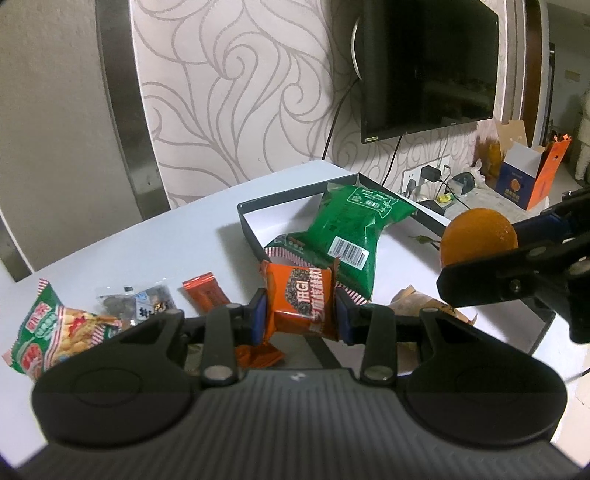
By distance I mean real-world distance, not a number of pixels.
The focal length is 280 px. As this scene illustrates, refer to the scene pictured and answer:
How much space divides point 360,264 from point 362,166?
59.7 cm

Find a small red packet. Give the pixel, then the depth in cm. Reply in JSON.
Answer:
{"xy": [205, 294], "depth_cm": 23.6}

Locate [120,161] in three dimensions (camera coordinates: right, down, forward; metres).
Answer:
(-0.291, -0.109, 0.372)

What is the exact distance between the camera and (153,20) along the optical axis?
0.32 meters

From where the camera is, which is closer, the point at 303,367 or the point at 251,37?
the point at 303,367

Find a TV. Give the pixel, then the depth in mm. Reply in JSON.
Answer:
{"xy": [424, 63], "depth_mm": 594}

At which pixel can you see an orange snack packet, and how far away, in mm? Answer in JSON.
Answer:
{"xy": [301, 301], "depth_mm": 137}

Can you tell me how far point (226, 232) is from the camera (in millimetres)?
333

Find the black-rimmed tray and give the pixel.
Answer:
(247, 222)

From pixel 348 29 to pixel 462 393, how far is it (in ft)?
2.33

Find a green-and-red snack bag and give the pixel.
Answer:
(55, 332)

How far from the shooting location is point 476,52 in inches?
27.68

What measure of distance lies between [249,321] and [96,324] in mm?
158

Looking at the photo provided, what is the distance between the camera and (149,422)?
0.04 metres

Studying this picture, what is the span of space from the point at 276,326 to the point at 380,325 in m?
0.06

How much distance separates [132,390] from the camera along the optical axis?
0.05 meters

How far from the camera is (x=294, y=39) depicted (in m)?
0.48

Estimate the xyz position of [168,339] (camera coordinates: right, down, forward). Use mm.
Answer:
(-40, 34, 73)

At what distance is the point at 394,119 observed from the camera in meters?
0.63

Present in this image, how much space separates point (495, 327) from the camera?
0.18m

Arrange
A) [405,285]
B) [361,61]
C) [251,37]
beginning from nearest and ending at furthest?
1. [405,285]
2. [251,37]
3. [361,61]

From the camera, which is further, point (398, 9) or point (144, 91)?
point (398, 9)
